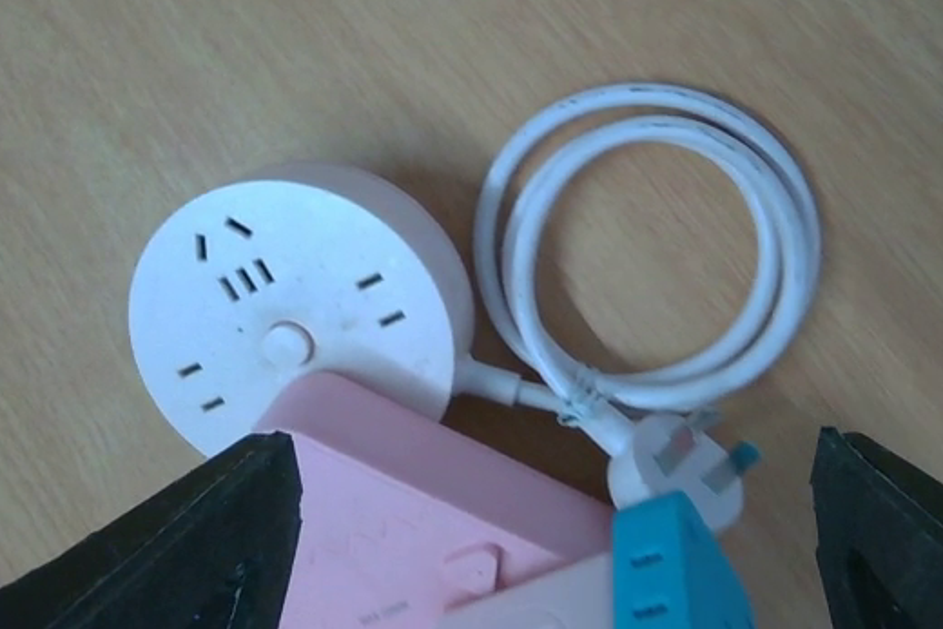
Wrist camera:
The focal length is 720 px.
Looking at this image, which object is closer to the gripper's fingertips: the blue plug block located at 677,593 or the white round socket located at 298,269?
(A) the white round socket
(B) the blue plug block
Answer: (B) the blue plug block
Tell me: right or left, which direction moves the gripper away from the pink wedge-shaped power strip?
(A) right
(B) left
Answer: (A) right
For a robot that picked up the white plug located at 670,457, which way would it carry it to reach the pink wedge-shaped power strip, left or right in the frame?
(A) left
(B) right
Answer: (A) left
